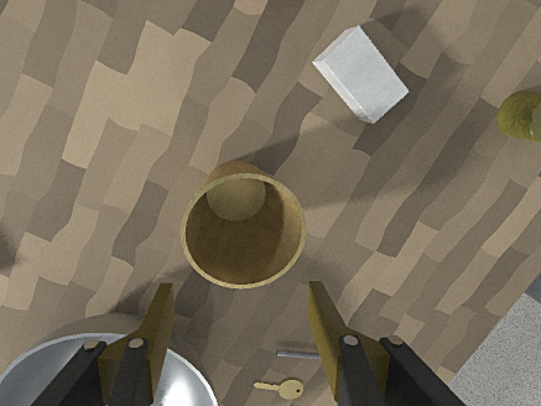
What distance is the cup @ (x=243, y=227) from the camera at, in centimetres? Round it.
28 cm
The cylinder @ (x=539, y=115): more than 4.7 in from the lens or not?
yes
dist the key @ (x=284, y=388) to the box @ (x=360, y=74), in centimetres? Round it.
31 cm
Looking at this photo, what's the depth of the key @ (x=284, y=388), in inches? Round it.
14 in
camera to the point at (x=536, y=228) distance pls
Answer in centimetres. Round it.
35 cm
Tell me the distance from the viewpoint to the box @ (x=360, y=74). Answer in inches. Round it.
9 in
